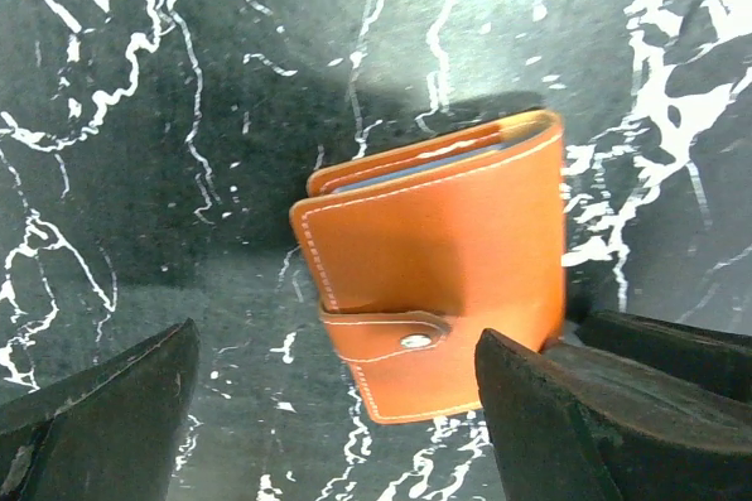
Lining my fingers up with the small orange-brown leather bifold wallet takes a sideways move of three centimetres right.
